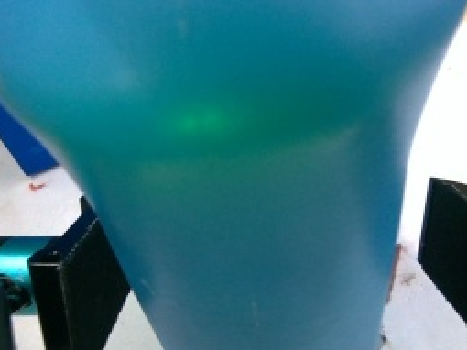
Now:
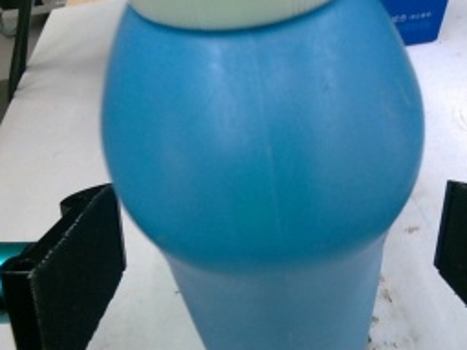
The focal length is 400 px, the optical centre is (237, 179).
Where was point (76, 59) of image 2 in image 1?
out of view
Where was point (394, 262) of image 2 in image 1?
[410, 332]
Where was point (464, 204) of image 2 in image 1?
on the gripper
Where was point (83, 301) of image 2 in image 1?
on the gripper
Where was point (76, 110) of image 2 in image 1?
out of view
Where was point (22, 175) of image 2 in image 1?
out of view
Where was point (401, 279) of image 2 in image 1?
out of view
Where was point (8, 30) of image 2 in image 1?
out of view
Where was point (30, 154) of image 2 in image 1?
out of view
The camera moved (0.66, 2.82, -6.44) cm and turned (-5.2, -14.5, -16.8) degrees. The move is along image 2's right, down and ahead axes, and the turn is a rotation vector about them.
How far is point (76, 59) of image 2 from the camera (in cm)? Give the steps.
Match in image 1: out of view, so can't triangulate
Depth: about 40.4 cm
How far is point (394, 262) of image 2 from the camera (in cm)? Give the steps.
Match in image 1: (410, 332)
Lens distortion: small
Without the rotation = (410, 332) rotated by (5.2, 14.5, 16.8) degrees = (481, 373)
Disparity in y = 373 - 262 = 111 px
Pixels from centre = 373 - 179 = 194 px
Depth = (focal length * move down - pixels from centre * move ahead) / disparity = (400 * 2.82 - 194 * (-6.44)) / 111 = (1128 - (-1249.36)) / 111 = 2377.36 / 111 = 21.4 cm
